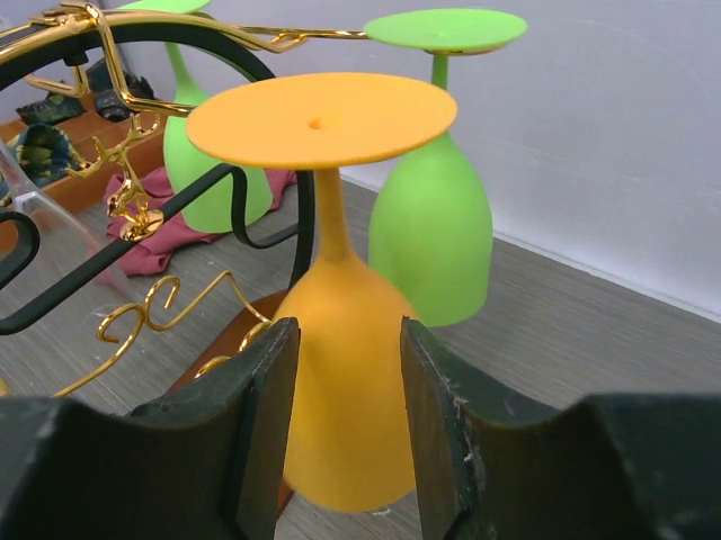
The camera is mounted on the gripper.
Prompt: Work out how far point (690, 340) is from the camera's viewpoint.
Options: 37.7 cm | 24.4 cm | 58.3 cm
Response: 37.7 cm

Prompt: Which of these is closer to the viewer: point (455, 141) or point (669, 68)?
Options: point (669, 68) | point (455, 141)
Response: point (669, 68)

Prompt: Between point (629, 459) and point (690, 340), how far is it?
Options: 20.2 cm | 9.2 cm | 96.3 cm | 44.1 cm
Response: 44.1 cm

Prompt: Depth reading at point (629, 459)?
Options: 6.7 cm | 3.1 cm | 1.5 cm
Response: 3.1 cm

